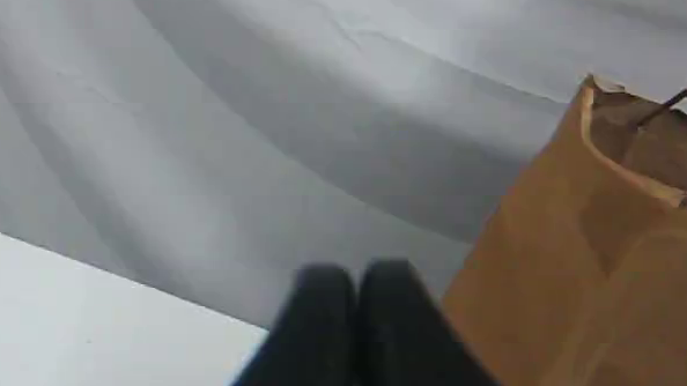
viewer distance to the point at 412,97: 1.25 m
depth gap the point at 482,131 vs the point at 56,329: 0.69 m
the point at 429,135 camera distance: 1.28 m
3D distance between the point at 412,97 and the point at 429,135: 0.06 m
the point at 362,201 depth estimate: 1.32 m
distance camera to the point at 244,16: 1.16 m
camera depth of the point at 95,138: 1.17 m
